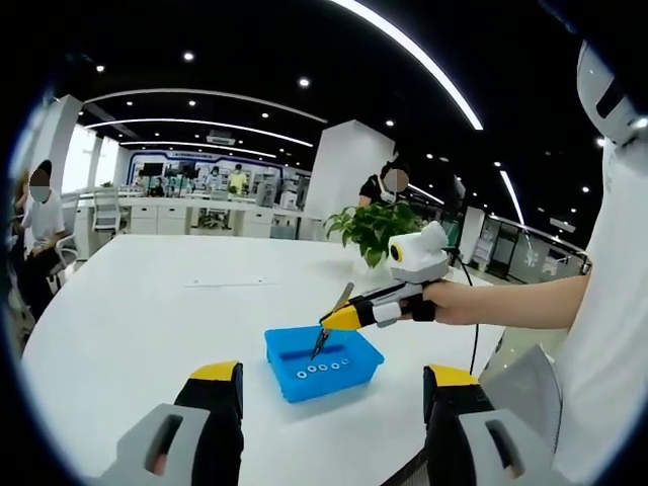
[INFO] closer: point (273, 99) or the potted green plant located at (374, 229): potted green plant located at (374, 229)
[INFO] point (317, 259) camera range (inches): 38.5
[INFO] point (395, 420) vs point (287, 159) closest: point (395, 420)
[INFO] point (224, 314) range from camera (inches): 16.2
[INFO] point (344, 242) vs point (221, 337) farther: point (344, 242)
